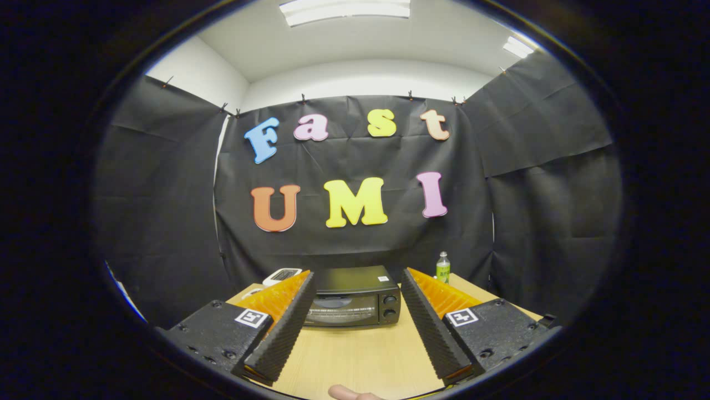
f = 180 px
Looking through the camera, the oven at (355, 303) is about 44.5 centimeters away.
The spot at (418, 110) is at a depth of 116.3 centimeters.
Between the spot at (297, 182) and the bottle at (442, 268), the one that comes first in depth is the bottle at (442, 268).
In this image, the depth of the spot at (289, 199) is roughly 102.5 centimeters.
